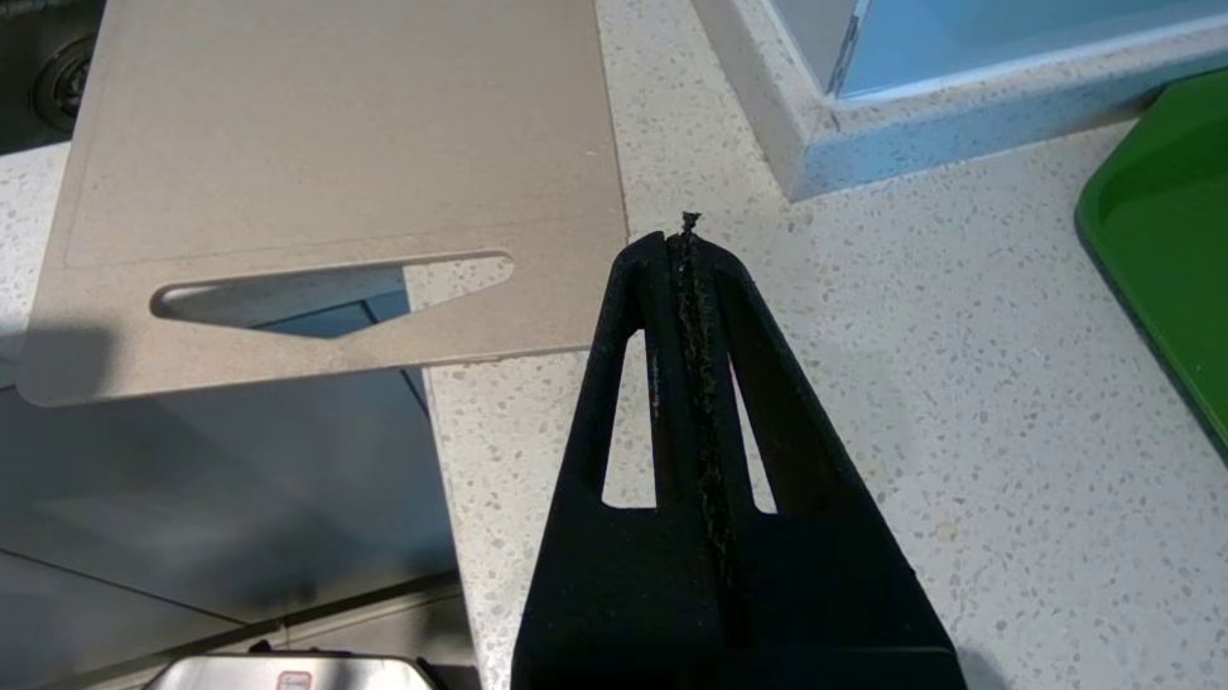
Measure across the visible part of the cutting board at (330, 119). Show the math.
Physical size ≈ 26.0 cm
Edge pixels: (82, 119), (610, 119)
Apparent size = 610 − 82 = 528 px
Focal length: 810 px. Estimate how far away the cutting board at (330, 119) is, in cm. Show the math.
Distance = focal length × physical size / apparent size = 810 × 26.0 / 528 = 39.9 cm
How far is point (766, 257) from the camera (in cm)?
36.2
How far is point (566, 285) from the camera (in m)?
0.353
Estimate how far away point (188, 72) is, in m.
0.410
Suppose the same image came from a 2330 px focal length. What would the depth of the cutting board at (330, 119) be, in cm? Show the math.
Distance = focal length × physical size / apparent size = 2330 × 26.0 / 528 = 114.7 cm
